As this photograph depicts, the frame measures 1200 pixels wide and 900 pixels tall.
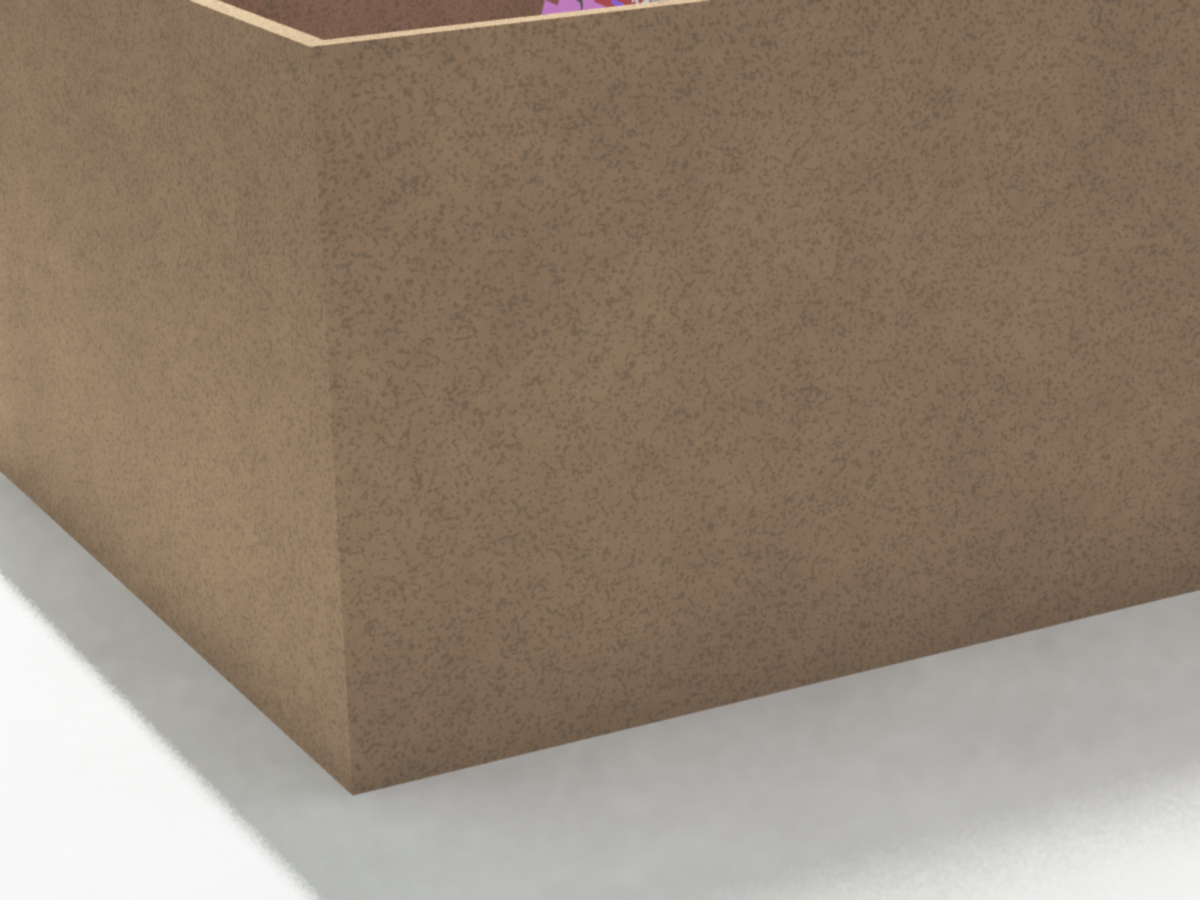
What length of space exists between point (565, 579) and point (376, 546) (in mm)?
64

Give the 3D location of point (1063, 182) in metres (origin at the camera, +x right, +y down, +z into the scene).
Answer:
(0.145, -0.084, 0.900)

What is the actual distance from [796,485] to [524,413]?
10.0 cm

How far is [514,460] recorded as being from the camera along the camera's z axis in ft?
2.729

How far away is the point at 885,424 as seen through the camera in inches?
35.13

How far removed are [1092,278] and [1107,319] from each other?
1.6 cm

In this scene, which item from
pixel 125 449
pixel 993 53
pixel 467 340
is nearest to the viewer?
pixel 467 340

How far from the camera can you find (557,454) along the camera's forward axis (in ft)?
2.750

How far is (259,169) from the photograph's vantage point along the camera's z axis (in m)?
0.816

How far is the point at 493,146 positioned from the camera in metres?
0.801

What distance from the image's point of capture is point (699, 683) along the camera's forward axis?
88.5 centimetres

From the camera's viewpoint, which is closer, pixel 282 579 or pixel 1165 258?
pixel 282 579

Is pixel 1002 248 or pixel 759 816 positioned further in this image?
pixel 1002 248

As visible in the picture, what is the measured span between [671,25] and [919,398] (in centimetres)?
15.3

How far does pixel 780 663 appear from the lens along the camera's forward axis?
898mm

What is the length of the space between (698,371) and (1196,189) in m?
0.189

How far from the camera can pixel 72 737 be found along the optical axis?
88.1cm

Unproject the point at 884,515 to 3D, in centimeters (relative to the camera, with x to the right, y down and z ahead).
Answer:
(8.9, 2.1, 90.2)

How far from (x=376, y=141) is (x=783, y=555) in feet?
0.642

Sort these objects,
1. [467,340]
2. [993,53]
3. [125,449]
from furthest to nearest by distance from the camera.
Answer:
[125,449]
[993,53]
[467,340]

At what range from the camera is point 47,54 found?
97.7 centimetres

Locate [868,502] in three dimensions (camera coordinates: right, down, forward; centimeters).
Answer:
(8.4, 1.6, 89.7)
